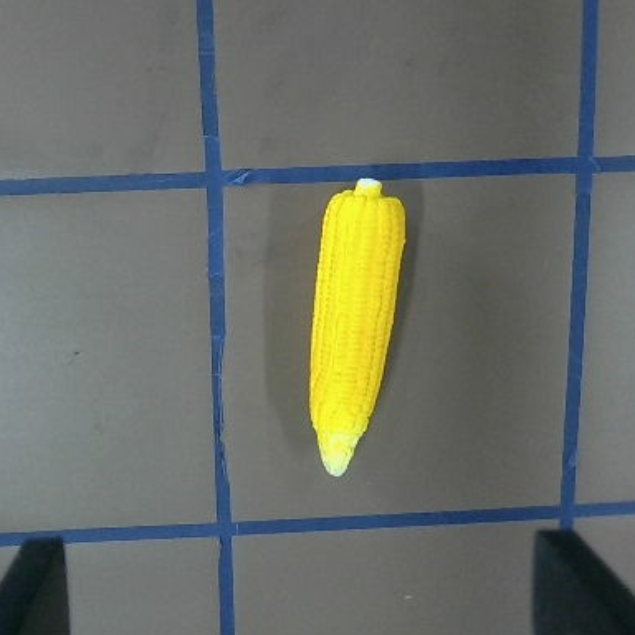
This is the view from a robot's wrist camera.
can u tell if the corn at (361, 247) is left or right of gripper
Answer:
right
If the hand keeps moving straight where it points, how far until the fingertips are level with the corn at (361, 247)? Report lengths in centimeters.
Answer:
29.8
